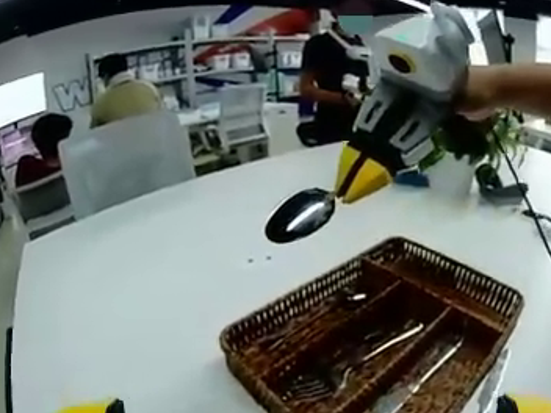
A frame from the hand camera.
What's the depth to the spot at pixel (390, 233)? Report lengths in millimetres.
648 millimetres or so.
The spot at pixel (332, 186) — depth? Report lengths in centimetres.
92 centimetres from the camera.
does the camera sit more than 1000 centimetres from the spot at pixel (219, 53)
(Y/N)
N.
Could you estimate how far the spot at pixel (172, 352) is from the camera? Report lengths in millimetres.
Roughly 395 millimetres.
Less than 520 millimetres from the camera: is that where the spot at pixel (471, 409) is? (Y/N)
Y.
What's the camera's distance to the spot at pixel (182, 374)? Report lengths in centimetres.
Looks like 36 centimetres.
